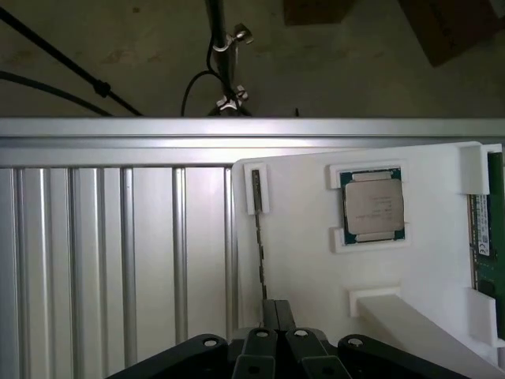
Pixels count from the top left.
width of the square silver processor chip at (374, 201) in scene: 4.2 cm.
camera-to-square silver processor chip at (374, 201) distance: 22.2 cm.
